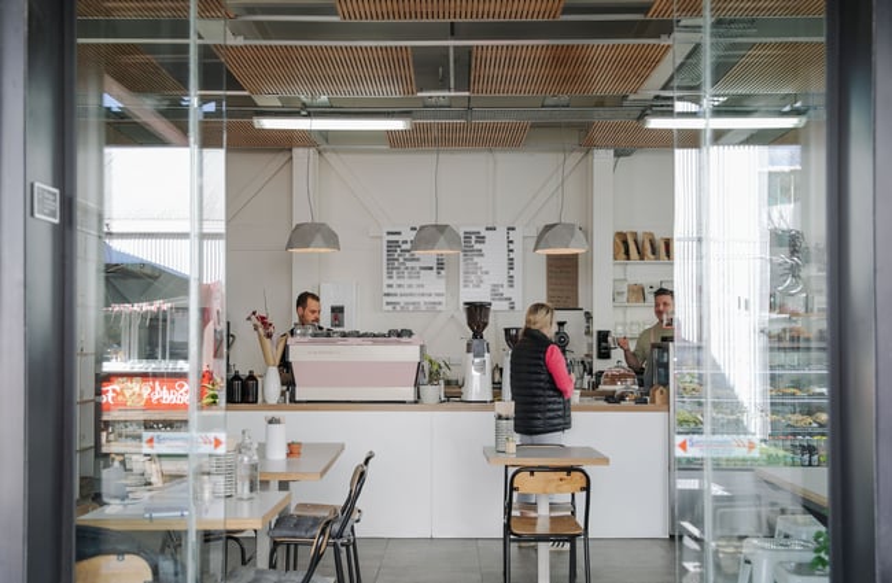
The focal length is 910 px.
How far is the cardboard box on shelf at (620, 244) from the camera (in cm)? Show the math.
Edges: (620, 231), (621, 261)
Actual size ~ 32.0 cm
Size in the image = sqrt((621 - 620)**2 + (261 - 231)**2) = 30 px
Distance from the camera = focal length * actual size / size in the image = 910 * 32.0 / 30 = 970.7 cm
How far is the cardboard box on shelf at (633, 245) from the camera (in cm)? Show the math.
Edges: (632, 230), (635, 260)
Actual size ~ 32.1 cm
Size in the image = sqrt((635 - 632)**2 + (260 - 230)**2) = 30 px
Distance from the camera = focal length * actual size / size in the image = 910 * 32.1 / 30 = 973.7 cm
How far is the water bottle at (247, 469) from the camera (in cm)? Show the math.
Edges: (247, 431), (247, 499)
Actual size ~ 29.2 cm
Size in the image = 499 - 431 = 68 px
Distance from the camera = focal length * actual size / size in the image = 910 * 29.2 / 68 = 390.8 cm
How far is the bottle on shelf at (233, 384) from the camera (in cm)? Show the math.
Edges: (235, 369), (235, 403)
Actual size ~ 25.4 cm
Size in the image = 403 - 369 = 34 px
Distance from the camera = focal length * actual size / size in the image = 910 * 25.4 / 34 = 679.8 cm
